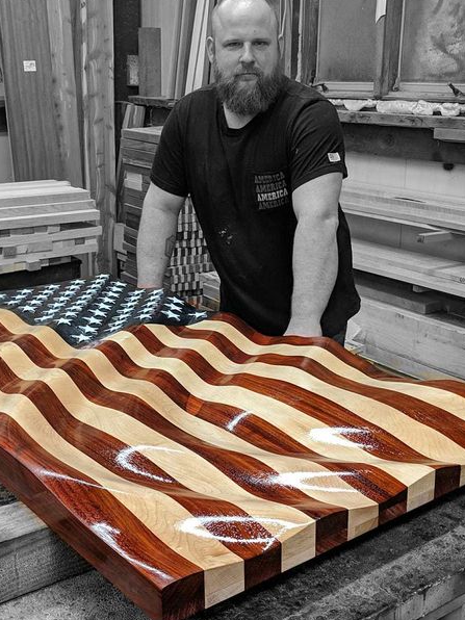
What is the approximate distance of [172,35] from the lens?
5.66 m

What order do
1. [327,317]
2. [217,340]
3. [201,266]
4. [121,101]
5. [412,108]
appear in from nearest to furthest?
[217,340], [327,317], [412,108], [201,266], [121,101]

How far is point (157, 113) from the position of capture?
18.7 ft

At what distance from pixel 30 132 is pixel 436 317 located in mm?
3165

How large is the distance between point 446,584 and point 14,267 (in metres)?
3.29

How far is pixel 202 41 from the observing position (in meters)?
4.97

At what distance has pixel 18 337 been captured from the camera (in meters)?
1.82

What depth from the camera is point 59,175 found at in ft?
17.7

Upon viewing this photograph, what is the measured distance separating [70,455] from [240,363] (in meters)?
0.55

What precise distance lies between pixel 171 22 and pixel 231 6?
142 inches

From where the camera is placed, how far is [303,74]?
13.9 feet

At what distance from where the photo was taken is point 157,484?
125 centimetres

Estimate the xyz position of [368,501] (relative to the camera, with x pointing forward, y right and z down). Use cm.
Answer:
(122, 20, 29)

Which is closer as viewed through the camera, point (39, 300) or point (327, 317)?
point (39, 300)

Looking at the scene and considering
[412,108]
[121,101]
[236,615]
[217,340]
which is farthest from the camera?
[121,101]

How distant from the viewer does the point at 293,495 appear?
48.1 inches

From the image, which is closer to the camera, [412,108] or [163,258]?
[163,258]

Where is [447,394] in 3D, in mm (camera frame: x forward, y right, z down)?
(1493, 397, 156)

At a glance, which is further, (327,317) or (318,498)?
(327,317)

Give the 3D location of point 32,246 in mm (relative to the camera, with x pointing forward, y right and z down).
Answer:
(4168, -1064, -341)

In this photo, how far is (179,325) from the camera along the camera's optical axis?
2010mm

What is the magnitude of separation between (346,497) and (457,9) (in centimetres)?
301

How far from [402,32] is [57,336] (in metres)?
2.72
